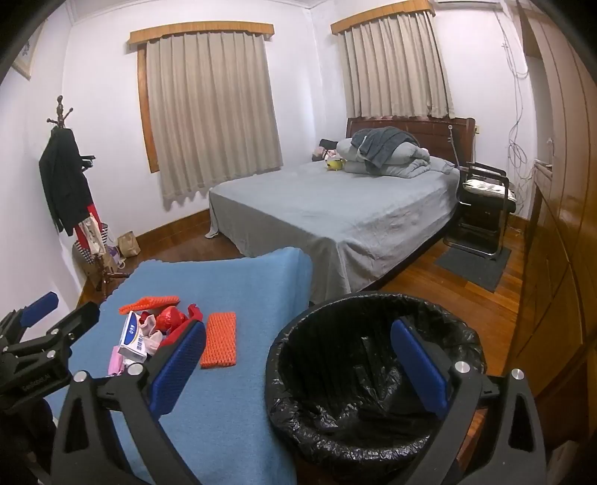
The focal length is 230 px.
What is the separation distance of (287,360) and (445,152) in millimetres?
2539

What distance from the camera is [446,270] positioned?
124.6cm

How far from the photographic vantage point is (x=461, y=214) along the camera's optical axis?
5.596 feet

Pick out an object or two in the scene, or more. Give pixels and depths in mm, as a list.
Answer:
- black bag [358,377]: 414 mm

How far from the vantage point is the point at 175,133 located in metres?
1.962

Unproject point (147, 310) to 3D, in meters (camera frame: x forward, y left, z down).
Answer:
(0.399, 0.323, 0.119)

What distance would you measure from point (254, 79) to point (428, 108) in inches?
82.18

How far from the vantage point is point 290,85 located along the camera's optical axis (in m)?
2.590

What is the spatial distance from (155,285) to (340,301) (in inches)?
21.00

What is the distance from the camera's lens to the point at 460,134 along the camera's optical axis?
5.429 feet

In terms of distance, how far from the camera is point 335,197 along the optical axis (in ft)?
4.028

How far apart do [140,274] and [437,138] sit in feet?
8.971

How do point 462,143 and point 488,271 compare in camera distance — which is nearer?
point 488,271

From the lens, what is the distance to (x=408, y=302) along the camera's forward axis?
402 mm

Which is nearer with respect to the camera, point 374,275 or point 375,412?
point 375,412

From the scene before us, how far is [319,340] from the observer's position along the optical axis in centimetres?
41.2

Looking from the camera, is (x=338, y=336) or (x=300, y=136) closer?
(x=338, y=336)

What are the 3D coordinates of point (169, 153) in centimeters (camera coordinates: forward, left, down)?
(202.0, 140.6, -108.5)
